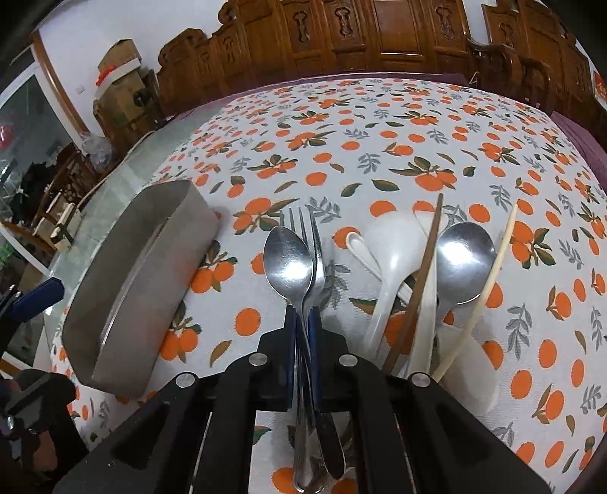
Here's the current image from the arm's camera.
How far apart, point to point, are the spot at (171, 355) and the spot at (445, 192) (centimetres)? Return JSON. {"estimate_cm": 27.2}
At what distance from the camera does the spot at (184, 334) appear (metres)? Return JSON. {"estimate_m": 0.164}
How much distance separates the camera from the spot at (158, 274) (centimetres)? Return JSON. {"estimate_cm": 15.9}
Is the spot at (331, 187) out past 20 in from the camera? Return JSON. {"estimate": false}
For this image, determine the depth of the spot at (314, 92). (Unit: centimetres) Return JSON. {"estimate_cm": 40.5}
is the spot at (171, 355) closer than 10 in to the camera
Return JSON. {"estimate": true}
